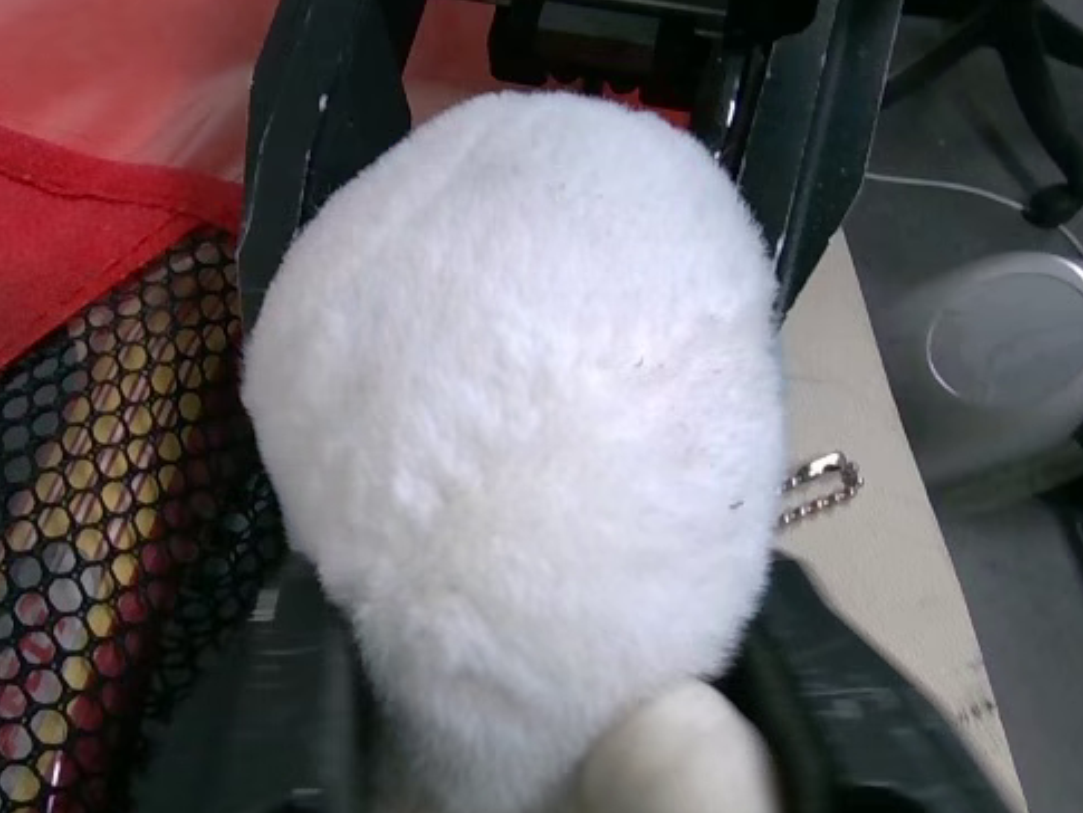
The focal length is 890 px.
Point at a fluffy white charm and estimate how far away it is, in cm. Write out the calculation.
Pixel: (516, 374)
Opposite edges: (281, 501), (775, 504)
Span in the image = sqrt((775 - 281)**2 + (504 - 501)**2) = 494 px
Physical span ~ 3.9 cm
Depth = focal length * physical span / span in the image = 890 * 3.9 / 494 = 7.0 cm
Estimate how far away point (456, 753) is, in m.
0.07
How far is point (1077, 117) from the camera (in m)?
1.08
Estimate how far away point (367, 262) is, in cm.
7.3
